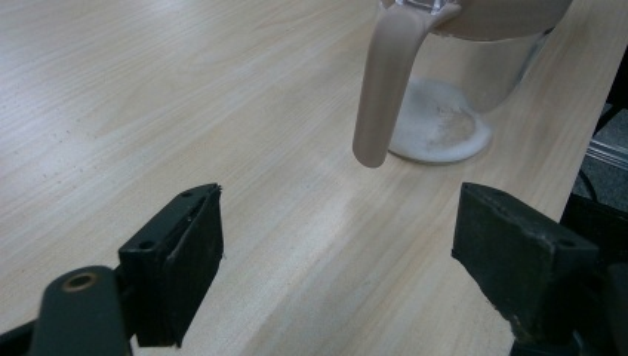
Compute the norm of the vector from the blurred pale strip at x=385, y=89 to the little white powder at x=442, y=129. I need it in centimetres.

6.1 cm.

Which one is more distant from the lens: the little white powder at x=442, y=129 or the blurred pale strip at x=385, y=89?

The little white powder.

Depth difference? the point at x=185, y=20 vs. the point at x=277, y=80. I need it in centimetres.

6.2 cm.

